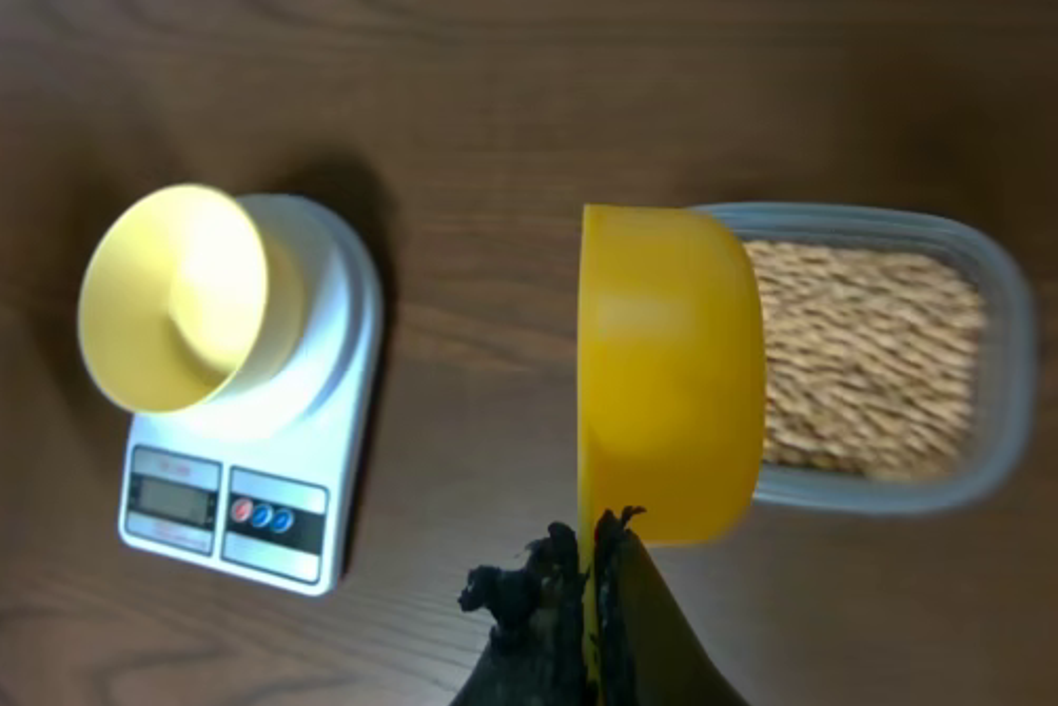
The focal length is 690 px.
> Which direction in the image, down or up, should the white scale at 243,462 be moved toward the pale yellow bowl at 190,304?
Up
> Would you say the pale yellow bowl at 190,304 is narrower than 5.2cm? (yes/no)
No
